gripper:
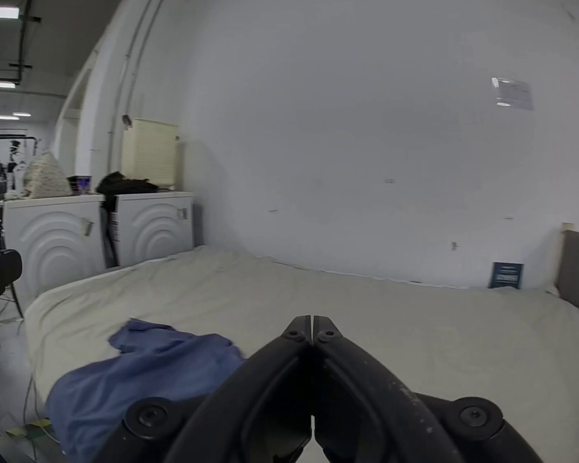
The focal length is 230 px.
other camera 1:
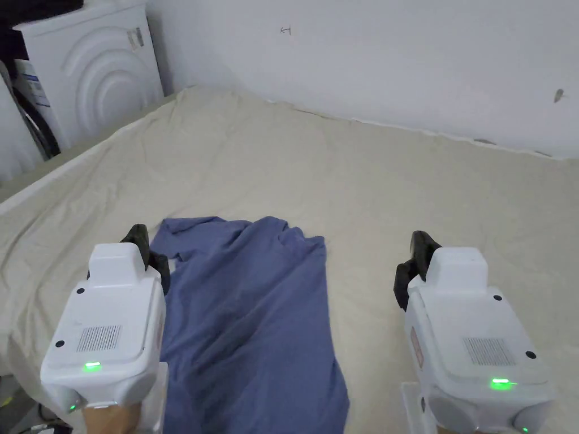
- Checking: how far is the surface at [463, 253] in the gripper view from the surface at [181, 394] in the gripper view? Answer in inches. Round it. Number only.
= 46
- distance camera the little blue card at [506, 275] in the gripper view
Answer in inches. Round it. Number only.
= 30
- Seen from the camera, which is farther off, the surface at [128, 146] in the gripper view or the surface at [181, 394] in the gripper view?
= surface at [128, 146] in the gripper view
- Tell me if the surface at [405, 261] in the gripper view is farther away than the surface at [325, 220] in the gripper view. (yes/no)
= No
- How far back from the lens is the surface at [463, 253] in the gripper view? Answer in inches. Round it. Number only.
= 35
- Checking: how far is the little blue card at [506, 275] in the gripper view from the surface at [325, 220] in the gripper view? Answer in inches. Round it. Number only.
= 39
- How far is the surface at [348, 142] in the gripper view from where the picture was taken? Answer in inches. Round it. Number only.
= 43
